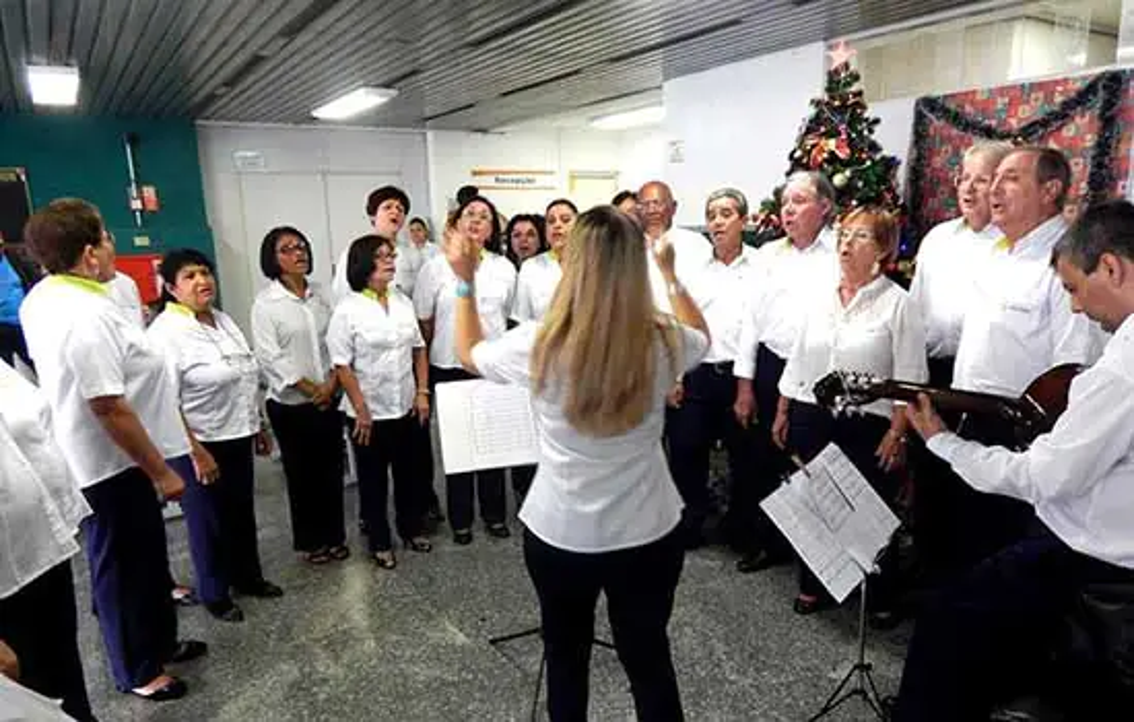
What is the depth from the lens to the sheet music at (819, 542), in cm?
204.1
